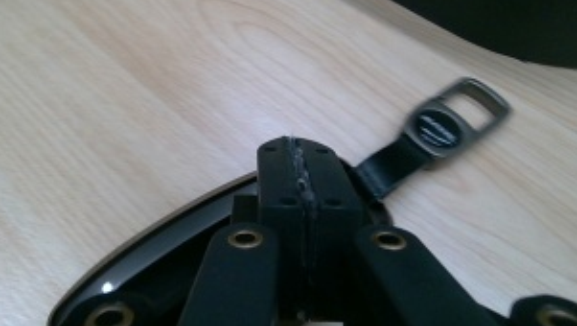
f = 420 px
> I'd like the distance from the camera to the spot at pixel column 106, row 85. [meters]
0.144 m, roughly.
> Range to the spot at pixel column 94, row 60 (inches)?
About 5.9 in.
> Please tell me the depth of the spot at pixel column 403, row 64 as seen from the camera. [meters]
It's roughly 0.161 m from the lens.
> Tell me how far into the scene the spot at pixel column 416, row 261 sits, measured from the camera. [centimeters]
Depth: 6.9 cm.
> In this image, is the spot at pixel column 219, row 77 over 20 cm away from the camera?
Nope.
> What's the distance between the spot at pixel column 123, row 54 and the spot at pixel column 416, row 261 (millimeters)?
About 130 mm.
